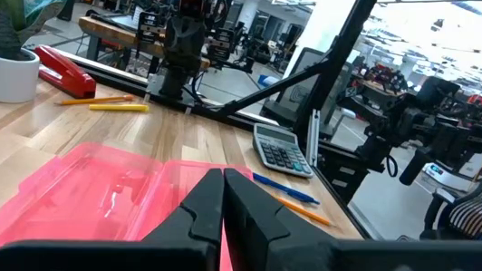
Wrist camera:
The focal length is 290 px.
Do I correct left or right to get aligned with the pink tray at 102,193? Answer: left
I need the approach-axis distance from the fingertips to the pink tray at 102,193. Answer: 8.8 inches
